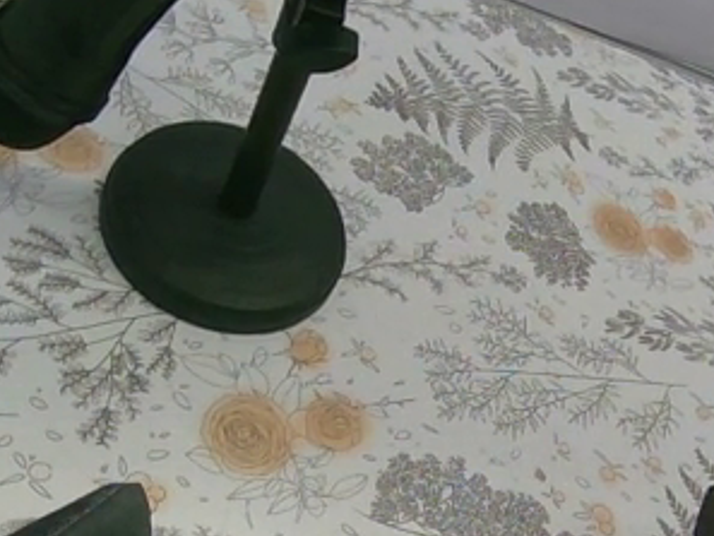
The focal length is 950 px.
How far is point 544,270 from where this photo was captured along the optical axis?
0.53 m

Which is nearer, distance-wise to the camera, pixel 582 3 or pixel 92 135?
pixel 92 135

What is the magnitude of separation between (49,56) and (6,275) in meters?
0.11

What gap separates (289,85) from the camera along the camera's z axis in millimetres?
379

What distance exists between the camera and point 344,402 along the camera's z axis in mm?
429

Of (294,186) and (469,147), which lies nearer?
(294,186)

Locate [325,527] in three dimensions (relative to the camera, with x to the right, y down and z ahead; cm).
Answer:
(-1.3, 10.9, 38.8)

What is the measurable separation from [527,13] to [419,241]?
250 millimetres

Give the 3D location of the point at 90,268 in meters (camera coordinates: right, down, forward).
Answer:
(-0.115, 0.001, 0.422)

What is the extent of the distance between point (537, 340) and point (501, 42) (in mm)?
237

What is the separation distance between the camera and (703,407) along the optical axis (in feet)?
1.69

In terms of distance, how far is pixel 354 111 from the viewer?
546 mm

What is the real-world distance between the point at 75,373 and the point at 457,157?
26.3cm

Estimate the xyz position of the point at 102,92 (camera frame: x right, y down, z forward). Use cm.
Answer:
(-9.1, -6.2, 35.7)

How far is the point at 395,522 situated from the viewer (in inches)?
15.78

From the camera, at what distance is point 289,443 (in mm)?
406

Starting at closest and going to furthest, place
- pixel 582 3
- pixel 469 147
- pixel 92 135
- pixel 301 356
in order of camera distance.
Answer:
pixel 301 356 < pixel 92 135 < pixel 469 147 < pixel 582 3

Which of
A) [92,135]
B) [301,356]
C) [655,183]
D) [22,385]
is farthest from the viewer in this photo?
[655,183]

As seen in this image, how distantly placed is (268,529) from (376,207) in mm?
195

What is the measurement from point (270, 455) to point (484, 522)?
10.3cm

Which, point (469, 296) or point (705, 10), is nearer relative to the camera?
point (469, 296)

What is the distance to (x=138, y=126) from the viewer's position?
0.48 meters

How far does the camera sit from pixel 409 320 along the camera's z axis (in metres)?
0.47
